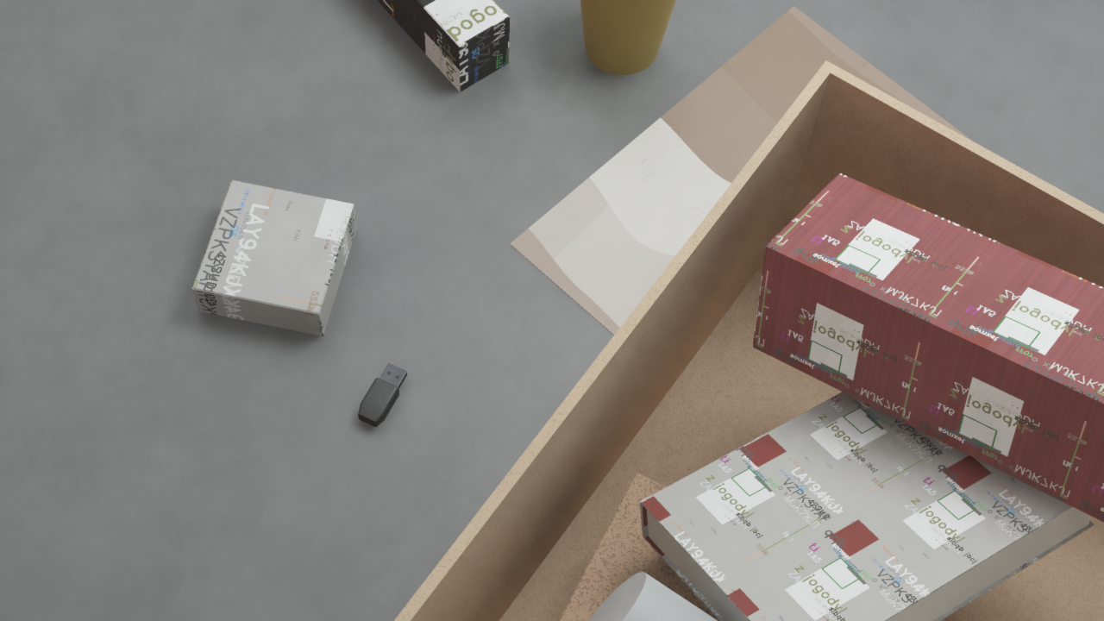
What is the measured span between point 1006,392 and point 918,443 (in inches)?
2.56

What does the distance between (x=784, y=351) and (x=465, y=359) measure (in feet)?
0.692

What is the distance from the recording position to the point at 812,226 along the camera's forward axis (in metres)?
0.791

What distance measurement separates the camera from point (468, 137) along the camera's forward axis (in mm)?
1018

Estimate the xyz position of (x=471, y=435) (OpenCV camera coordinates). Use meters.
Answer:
(-0.045, 0.070, 0.922)

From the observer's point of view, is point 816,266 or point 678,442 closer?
point 816,266

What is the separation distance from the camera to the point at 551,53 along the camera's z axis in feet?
3.452

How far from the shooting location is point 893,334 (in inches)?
29.93

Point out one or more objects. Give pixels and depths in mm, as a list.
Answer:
- plug [381, 396]: 920 mm
- box [275, 258]: 940 mm

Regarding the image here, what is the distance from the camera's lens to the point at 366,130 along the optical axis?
1018 mm

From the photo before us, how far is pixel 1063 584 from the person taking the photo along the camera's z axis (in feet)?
2.916

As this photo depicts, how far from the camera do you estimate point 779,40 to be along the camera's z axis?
1.063 metres

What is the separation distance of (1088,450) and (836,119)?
230 mm

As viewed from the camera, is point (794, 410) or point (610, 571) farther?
point (794, 410)

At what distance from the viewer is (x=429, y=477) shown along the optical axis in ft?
2.981

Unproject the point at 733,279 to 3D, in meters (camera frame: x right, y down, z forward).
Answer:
(0.101, -0.017, 0.923)

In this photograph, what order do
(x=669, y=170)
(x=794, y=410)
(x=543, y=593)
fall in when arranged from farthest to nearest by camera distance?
(x=669, y=170), (x=794, y=410), (x=543, y=593)

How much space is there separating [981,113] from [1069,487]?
362mm
